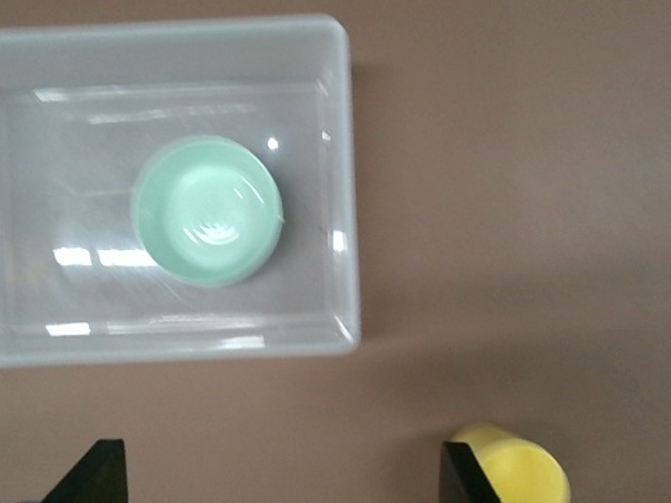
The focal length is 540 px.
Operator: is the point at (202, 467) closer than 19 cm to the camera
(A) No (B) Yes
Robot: (A) No
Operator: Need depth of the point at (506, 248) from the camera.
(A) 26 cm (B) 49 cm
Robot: (B) 49 cm
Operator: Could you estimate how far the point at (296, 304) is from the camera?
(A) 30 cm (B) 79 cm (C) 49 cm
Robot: (C) 49 cm
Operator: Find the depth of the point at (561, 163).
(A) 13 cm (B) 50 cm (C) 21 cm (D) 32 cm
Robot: (B) 50 cm
